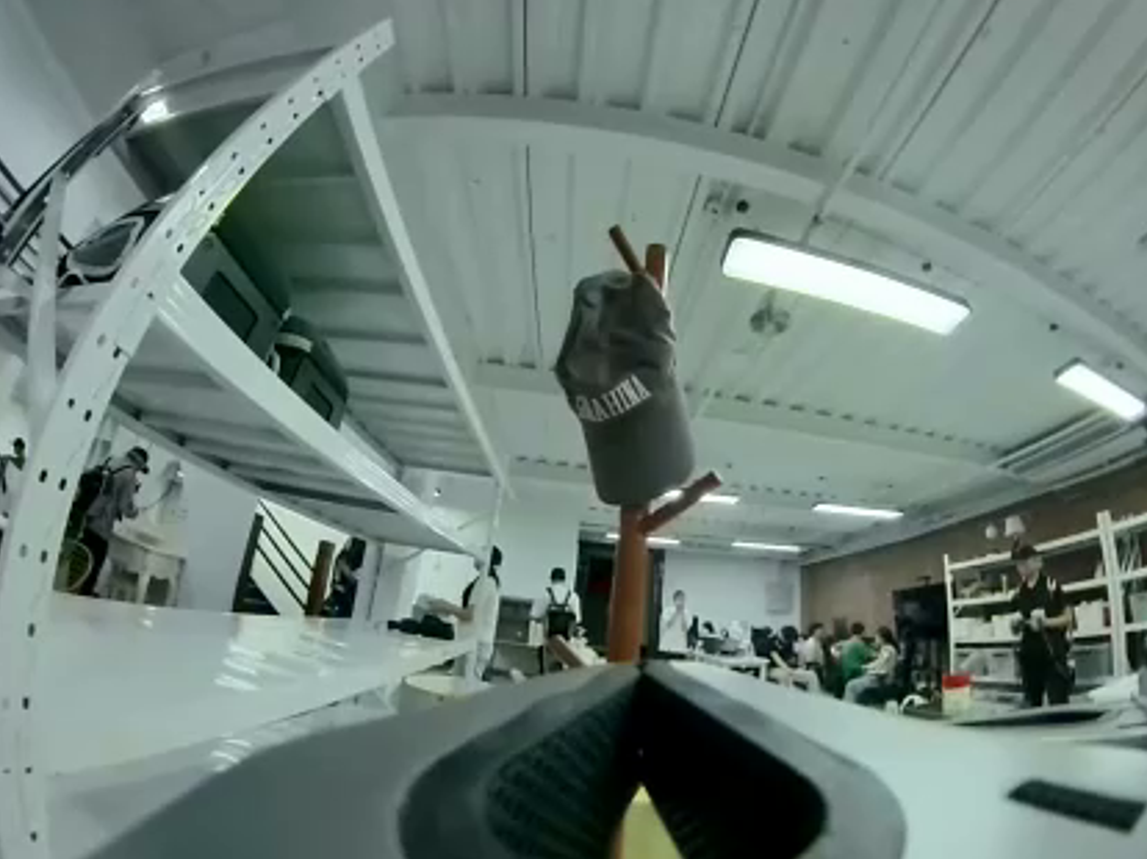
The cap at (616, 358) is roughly 4.2 inches across.
